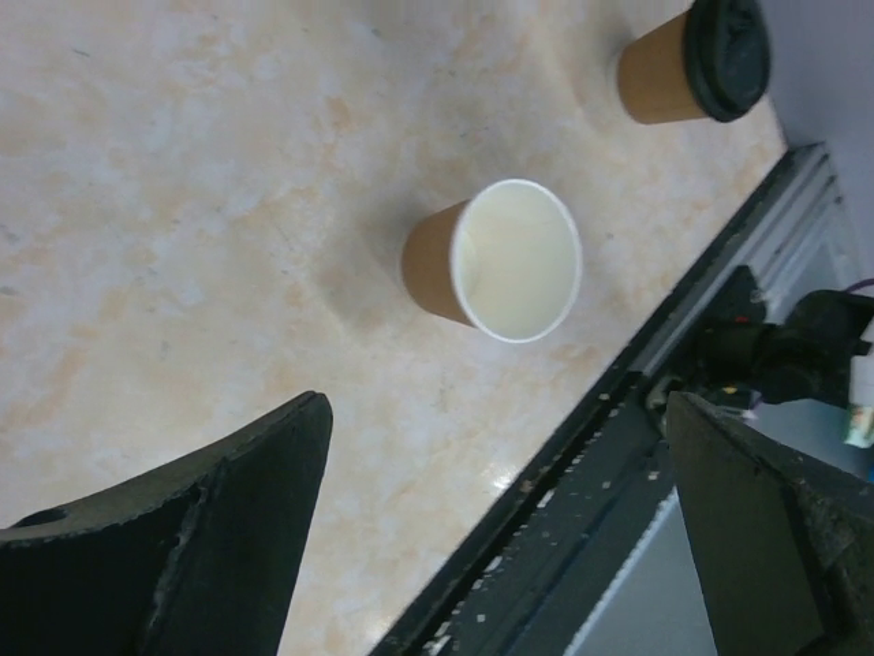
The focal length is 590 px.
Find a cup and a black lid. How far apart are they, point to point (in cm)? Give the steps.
Cup: pixel (492, 253), depth ~ 40.1 cm
Black lid: pixel (725, 33), depth ~ 39.8 cm
Gap in the image plane ~ 21.8 cm
Depth gap = 40.1 - 39.8 = 0.3 cm
Total distance = sqrt(gap in the image plane**2 + depth gap**2) = sqrt(21.8**2 + 0.3**2) = 21.8 cm
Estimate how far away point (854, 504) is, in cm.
7.7
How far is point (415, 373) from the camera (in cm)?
39.2
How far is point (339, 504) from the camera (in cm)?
36.6
